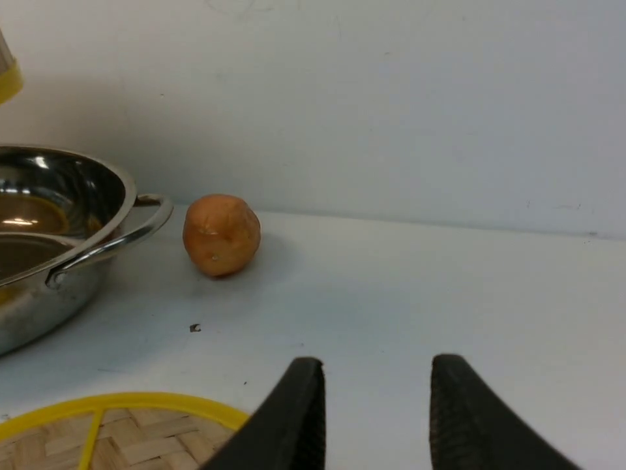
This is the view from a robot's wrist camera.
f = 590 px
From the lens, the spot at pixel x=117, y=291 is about 498 mm away.
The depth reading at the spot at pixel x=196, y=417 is 357 mm.
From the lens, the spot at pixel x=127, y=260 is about 543 mm away.
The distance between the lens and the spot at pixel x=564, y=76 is 533 mm.
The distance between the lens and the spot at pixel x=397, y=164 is 601 mm.
